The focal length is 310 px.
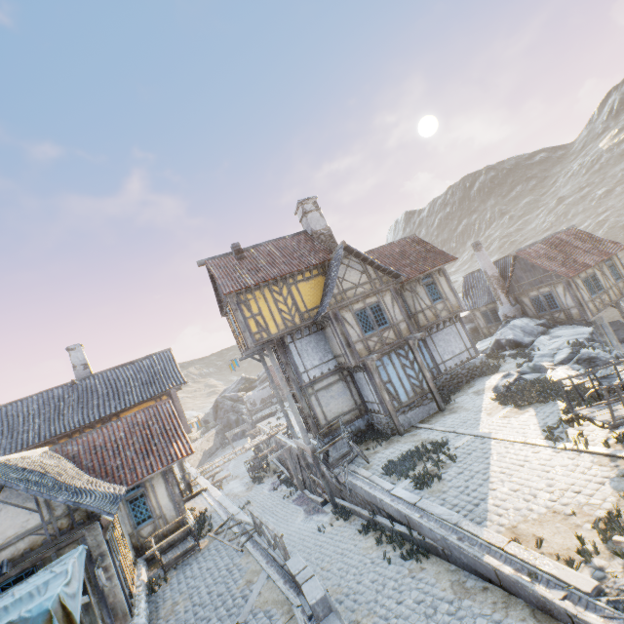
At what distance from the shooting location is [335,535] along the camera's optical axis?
42.9 feet

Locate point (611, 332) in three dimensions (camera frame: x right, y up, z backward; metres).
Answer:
(19.98, -1.40, -20.80)

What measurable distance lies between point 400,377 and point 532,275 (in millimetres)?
14127

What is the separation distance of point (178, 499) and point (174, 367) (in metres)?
9.52

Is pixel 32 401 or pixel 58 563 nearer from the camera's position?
pixel 58 563

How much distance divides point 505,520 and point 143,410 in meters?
16.7

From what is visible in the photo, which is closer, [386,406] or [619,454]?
[619,454]

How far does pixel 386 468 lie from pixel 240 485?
22264 mm

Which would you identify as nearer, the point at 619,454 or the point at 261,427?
the point at 619,454

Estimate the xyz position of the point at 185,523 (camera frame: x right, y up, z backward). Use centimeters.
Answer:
(-598, -999, -1477)

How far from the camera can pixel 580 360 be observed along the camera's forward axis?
565 inches

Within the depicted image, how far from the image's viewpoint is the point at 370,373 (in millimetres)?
15602

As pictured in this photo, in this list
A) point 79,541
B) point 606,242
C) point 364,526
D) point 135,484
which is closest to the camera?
point 79,541

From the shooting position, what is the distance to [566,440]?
914 centimetres

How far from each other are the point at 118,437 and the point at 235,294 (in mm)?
9203

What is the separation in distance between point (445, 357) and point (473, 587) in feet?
43.6

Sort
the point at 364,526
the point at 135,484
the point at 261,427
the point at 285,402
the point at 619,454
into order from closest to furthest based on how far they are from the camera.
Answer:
1. the point at 619,454
2. the point at 364,526
3. the point at 135,484
4. the point at 261,427
5. the point at 285,402

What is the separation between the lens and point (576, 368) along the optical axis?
13.4 m

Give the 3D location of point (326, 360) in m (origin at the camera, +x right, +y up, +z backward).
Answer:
(0.80, -2.74, -17.73)

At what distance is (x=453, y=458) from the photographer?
35.2 ft

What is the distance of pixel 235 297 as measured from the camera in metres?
16.3

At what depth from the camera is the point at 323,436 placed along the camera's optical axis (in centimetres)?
1666

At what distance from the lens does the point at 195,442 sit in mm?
47781
